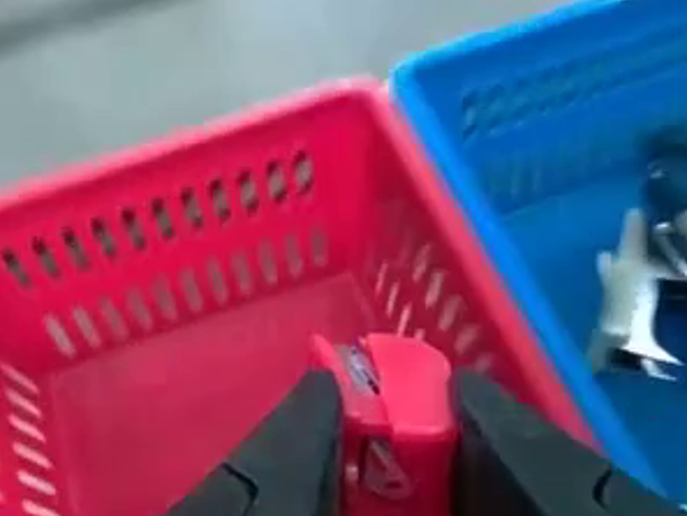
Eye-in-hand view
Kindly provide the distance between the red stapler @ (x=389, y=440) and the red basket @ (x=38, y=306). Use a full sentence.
In the real scene, the red stapler @ (x=389, y=440) and the red basket @ (x=38, y=306) are separated by 11.8 centimeters, point to point.
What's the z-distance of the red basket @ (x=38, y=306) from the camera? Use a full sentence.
Along the camera's viewing axis, the red basket @ (x=38, y=306) is 17.7 centimeters out.
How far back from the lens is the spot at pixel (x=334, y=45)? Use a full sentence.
The range from the camera to the spot at pixel (x=334, y=45) is 148.5 centimeters.
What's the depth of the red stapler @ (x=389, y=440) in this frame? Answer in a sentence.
The distance from the camera to the red stapler @ (x=389, y=440) comes out to 9.1 centimeters.
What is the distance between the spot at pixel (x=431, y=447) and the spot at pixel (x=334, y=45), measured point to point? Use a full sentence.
distance from the spot at pixel (x=431, y=447) to the spot at pixel (x=334, y=45) is roughly 146.2 centimeters
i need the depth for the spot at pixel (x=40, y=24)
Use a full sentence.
In camera coordinates, the spot at pixel (x=40, y=24) has a depth of 160.4 centimeters.
